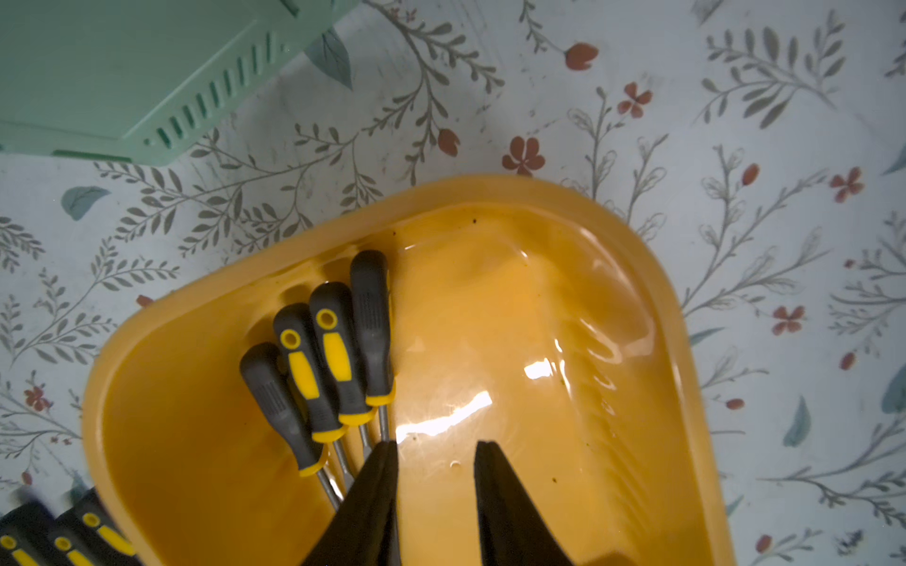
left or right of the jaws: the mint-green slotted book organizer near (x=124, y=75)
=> Left.
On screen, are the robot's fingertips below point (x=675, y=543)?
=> No.
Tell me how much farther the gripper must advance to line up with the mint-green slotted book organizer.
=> 39 mm.
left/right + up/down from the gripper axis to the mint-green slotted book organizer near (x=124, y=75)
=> 89 mm to the left, then 95 mm up.
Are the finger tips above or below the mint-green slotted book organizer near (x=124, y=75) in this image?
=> Below.
